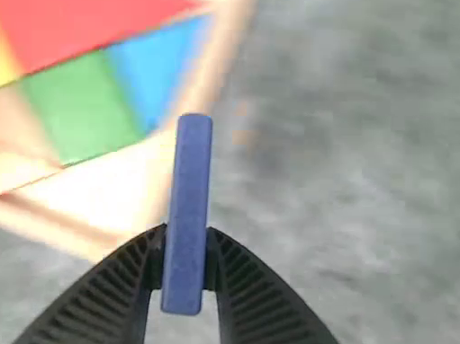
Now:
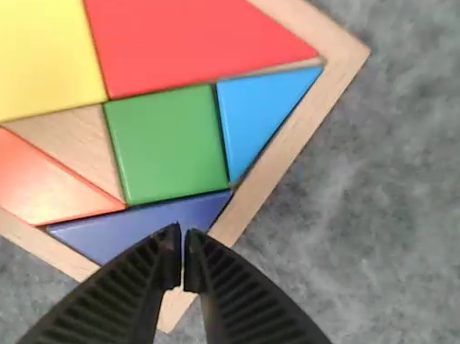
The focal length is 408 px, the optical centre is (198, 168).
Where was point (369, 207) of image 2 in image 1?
[285, 139]
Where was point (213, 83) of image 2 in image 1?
[118, 44]
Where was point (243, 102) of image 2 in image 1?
[149, 58]
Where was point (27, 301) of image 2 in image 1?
[2, 263]
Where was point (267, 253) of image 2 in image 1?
hidden
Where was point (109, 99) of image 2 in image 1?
[27, 74]
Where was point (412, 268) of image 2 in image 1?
[334, 188]
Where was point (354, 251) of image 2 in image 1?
[278, 180]
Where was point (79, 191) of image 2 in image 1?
[21, 162]
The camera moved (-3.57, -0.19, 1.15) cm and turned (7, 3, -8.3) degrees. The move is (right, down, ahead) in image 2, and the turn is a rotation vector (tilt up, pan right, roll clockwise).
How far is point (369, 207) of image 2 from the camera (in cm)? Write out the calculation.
Same point in image 1: (285, 139)
Lens distortion: small
Without the rotation = (285, 139) rotated by (-7, -3, 8.3) degrees = (263, 200)
Parallax in x = 263 - 369 = -106 px
Pixels from centre = 263 - 198 = 65 px
Depth = (focal length · move right - pixels from centre · move ahead) / parallax = (408 · (-3.57) - 65 · 1.15) / (-106) = (-1456.56 - 74.75) / (-106) = -1531.31 / (-106) = 14.4 cm
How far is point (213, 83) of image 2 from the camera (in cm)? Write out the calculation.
Same point in image 1: (118, 44)
Lens distortion: small
Without the rotation = (118, 44) rotated by (-7, -3, 8.3) degrees = (113, 84)
Parallax in x = 113 - 213 = -100 px
Pixels from centre = 113 - 198 = -85 px
Depth = (focal length · move right - pixels from centre · move ahead) / parallax = (408 · (-3.57) - (-85) · 1.15) / (-100) = (-1456.56 - (-97.75)) / (-100) = -1358.81 / (-100) = 13.6 cm
